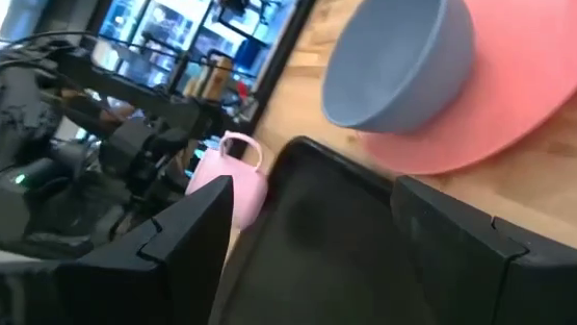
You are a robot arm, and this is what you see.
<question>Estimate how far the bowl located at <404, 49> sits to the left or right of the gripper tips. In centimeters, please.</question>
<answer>Roughly 10.7 centimeters right.</answer>
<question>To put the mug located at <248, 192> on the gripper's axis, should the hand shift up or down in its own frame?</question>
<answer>It's down in the gripper's frame.</answer>
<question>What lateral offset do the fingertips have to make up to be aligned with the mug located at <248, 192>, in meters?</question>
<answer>That's 0.059 meters left.</answer>
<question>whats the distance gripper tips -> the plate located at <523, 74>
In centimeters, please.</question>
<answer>21.2 centimeters from the fingertips.</answer>
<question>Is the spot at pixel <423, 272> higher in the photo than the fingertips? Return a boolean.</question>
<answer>False.</answer>
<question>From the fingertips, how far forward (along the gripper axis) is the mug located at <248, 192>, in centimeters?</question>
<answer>Still 26.0 centimeters.</answer>
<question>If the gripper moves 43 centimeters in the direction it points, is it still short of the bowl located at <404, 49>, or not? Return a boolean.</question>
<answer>false</answer>
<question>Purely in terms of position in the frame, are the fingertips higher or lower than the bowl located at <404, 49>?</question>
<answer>In the frame, the fingertips appear lower than the bowl located at <404, 49>.</answer>
